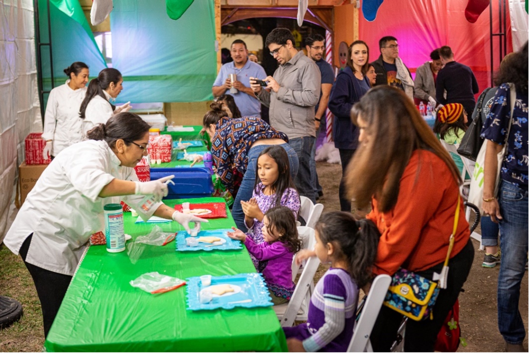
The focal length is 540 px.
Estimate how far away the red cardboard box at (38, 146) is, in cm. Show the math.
Edges: (37, 132), (37, 164)
Actual span: about 32.8 cm
Apparent span = 164 - 132 = 32 px
Depth = focal length * actual span / apparent span = 540 * 32.8 / 32 = 553.5 cm
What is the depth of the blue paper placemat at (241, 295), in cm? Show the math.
Edges: (186, 293), (268, 290)
Actual span: about 28.2 cm
Apparent span = sqrt((268 - 186)^2 + (293 - 290)^2) = 82 px
Depth = focal length * actual span / apparent span = 540 * 28.2 / 82 = 185.7 cm
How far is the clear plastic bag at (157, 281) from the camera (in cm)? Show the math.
Edges: (129, 283), (186, 281)
Actual span: about 20.5 cm
Apparent span = sqrt((186 - 129)^2 + (283 - 281)^2) = 57 px
Depth = focal length * actual span / apparent span = 540 * 20.5 / 57 = 194.2 cm
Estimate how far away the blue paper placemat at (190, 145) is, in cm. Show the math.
Edges: (172, 145), (203, 143)
Actual span: about 30.7 cm
Apparent span = sqrt((203 - 172)^2 + (145 - 143)^2) = 31 px
Depth = focal length * actual span / apparent span = 540 * 30.7 / 31 = 534.8 cm
